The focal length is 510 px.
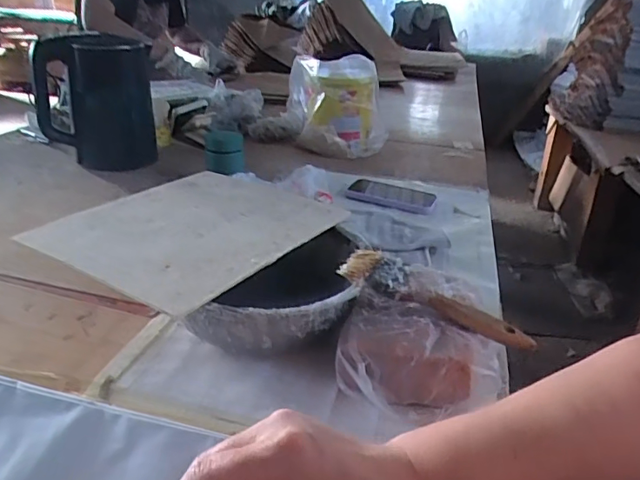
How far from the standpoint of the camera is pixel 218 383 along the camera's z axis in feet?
1.493

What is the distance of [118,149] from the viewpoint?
100.6 cm

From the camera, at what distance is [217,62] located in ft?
7.518

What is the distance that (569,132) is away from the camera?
7.410 ft

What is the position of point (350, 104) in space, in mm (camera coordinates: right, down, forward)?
(64, -288, 1078)

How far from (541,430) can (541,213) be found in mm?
2592

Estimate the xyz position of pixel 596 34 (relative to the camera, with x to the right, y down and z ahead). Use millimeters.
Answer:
(1134, -842, 2073)

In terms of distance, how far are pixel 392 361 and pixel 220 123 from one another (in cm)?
94.2

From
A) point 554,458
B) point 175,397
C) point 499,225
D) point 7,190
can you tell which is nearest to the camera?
point 554,458

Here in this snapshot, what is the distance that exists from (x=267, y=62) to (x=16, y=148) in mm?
1458

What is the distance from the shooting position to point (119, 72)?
0.939 meters

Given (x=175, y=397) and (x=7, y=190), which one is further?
(x=7, y=190)

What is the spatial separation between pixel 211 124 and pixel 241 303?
0.854 meters

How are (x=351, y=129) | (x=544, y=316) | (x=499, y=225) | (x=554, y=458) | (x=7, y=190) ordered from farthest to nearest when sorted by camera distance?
(x=499, y=225) → (x=544, y=316) → (x=351, y=129) → (x=7, y=190) → (x=554, y=458)

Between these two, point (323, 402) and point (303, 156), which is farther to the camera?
point (303, 156)

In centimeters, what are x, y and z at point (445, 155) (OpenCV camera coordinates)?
(28.8, -19.4, 116.1)

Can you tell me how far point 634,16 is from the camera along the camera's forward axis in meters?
1.789

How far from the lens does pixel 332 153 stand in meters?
1.110

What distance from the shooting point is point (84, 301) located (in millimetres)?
560

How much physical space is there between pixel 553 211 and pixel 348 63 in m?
1.759

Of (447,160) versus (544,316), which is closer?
(447,160)

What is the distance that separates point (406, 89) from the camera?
211.0 cm

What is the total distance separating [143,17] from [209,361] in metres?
1.799
